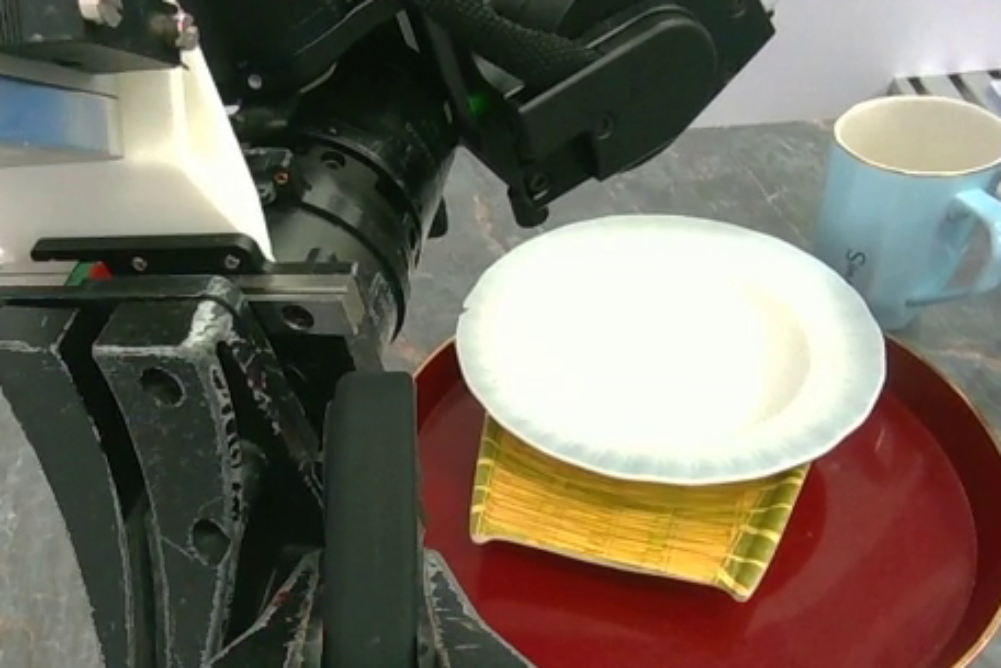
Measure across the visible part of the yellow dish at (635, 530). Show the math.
Actual span ≈ 14.0 cm
Edges: (472, 485), (782, 534)
Span in the image = √((782 - 472)² + (534 - 485)²) = 314 px
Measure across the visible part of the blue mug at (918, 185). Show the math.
Actual span ≈ 11.2 cm
Edges: (918, 97), (918, 306)
Span in the image = 306 - 97 = 209 px
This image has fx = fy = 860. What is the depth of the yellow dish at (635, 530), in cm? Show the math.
Depth = focal length · actual span / span in the image = 860 · 14.0 / 314 = 38.3 cm
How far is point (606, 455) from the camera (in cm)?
38.7
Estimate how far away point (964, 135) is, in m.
0.450
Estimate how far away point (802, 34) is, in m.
0.669
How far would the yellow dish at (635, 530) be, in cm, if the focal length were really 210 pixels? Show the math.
Depth = focal length · actual span / span in the image = 210 · 14.0 / 314 = 9.4 cm
